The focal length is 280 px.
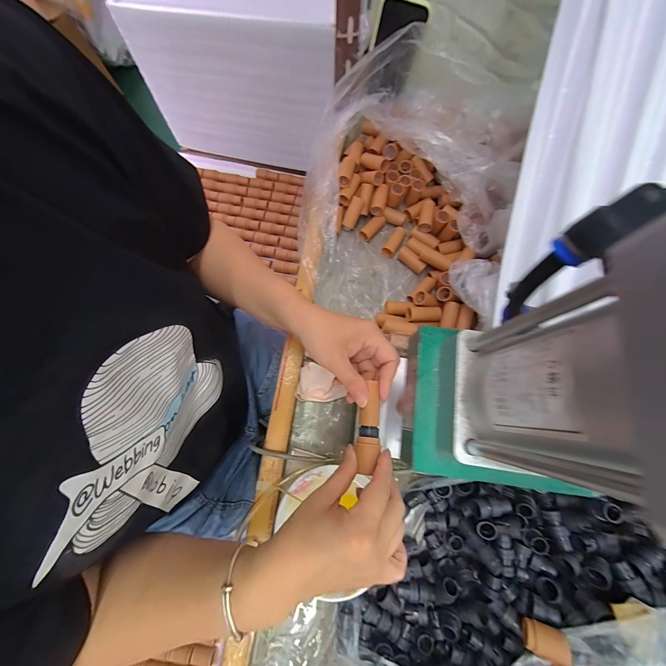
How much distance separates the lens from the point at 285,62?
0.548 metres

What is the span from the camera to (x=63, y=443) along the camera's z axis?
162mm

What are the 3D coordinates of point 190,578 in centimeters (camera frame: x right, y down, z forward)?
(-11.4, 19.6, 22.5)

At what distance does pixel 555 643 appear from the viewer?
27.5cm

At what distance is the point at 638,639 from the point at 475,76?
0.607m

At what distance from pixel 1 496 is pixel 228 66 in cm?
77.4

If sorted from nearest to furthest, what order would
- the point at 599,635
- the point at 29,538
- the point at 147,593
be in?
1. the point at 29,538
2. the point at 147,593
3. the point at 599,635

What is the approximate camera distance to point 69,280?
161mm

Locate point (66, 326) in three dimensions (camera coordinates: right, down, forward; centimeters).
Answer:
(-15.3, -0.3, 16.2)

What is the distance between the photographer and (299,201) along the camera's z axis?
681 mm

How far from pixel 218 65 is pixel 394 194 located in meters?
0.500

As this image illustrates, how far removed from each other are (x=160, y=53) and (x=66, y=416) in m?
0.803

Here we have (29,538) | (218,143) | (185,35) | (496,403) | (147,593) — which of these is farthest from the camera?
(218,143)

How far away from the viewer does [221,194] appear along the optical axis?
685 mm

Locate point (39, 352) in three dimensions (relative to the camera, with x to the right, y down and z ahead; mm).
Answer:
(-158, 10, 152)

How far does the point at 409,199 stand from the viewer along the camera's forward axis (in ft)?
1.518

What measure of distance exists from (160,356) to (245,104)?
0.700m

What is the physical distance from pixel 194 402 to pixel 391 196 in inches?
15.77

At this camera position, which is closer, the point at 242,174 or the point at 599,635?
the point at 599,635

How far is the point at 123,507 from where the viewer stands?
0.217 meters

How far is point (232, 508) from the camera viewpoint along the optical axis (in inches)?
17.52

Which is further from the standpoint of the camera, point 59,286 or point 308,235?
point 308,235

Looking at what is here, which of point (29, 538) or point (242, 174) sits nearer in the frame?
point (29, 538)
